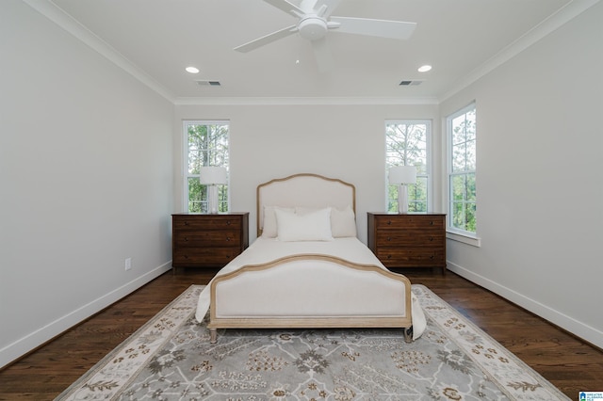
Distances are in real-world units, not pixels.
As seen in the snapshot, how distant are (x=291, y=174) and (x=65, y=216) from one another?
2577 mm

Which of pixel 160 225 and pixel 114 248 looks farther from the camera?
pixel 160 225

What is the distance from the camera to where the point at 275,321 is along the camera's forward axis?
183cm

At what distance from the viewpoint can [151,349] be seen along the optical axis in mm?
1746

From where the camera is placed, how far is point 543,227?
7.13ft

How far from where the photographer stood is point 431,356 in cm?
165

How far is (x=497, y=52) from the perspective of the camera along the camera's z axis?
8.34 ft

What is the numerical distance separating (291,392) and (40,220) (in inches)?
83.5

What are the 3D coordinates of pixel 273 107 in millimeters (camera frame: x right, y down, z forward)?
(-425, -1419, 3781)

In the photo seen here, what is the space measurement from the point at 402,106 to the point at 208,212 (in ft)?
11.2

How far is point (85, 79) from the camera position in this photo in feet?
7.24

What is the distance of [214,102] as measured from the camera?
3770 millimetres

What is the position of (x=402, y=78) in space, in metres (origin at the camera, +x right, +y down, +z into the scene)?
(1.28, -1.54, 3.11)

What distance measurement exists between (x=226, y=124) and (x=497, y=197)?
371 cm

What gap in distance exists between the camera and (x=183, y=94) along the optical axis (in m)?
3.62

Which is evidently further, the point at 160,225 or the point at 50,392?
the point at 160,225

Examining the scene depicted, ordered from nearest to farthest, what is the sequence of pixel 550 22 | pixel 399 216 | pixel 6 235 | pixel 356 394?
pixel 356 394, pixel 6 235, pixel 550 22, pixel 399 216

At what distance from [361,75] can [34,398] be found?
376 cm

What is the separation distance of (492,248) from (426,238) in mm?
719

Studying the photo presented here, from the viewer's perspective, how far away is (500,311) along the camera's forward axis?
7.60 ft

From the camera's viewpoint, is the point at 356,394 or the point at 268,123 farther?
the point at 268,123

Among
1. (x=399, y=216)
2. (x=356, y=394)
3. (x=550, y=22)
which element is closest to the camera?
(x=356, y=394)

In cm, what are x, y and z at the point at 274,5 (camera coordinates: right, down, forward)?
(-16, -118, 149)
